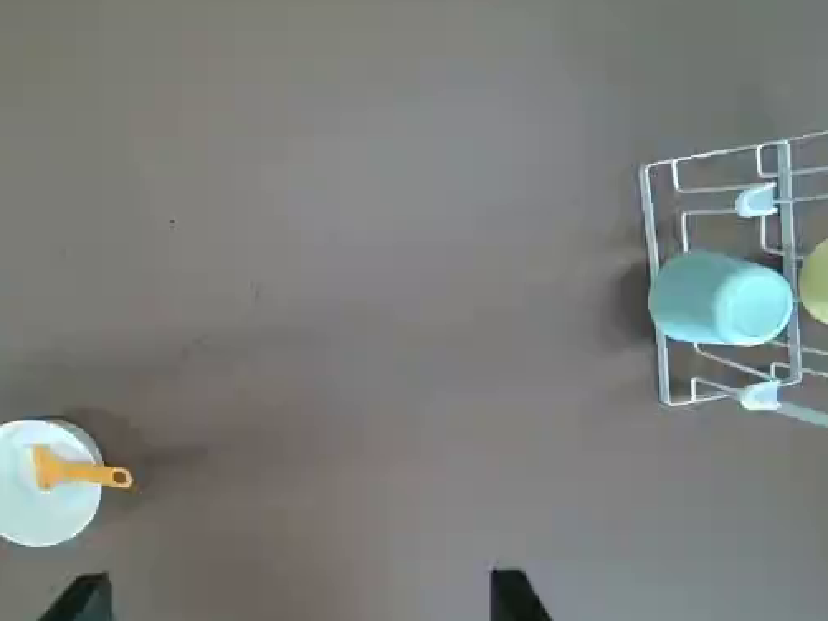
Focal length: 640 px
For the fingers to line up with the blue cup near 709,298, the hand should shift 277 mm right.
From the lens, the blue cup near 709,298 is about 467 mm away.
